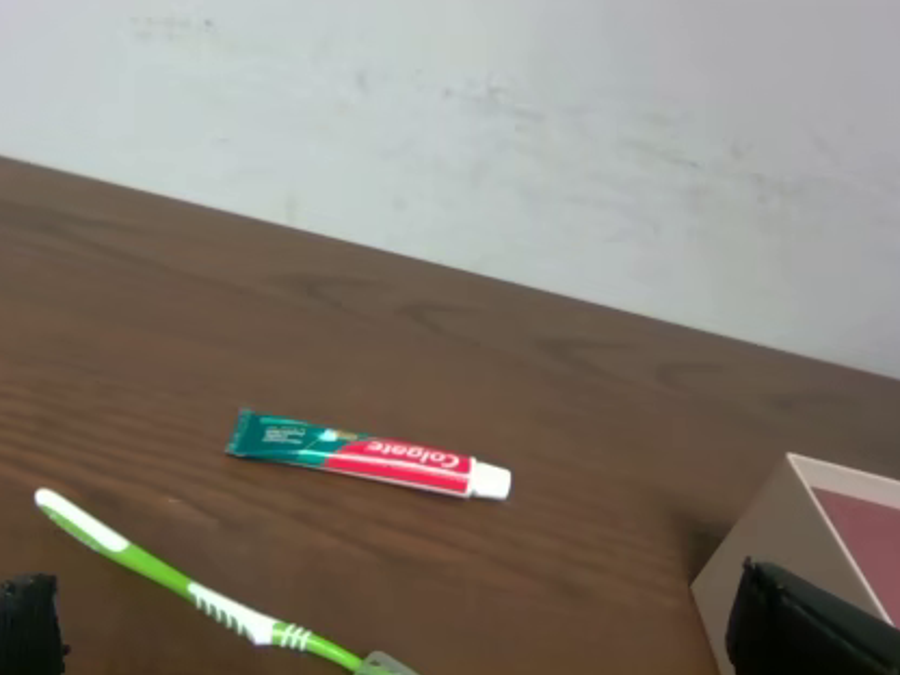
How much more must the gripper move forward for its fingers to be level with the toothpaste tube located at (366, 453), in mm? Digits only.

235

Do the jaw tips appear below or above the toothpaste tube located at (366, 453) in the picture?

below

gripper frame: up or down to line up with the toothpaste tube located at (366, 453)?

down

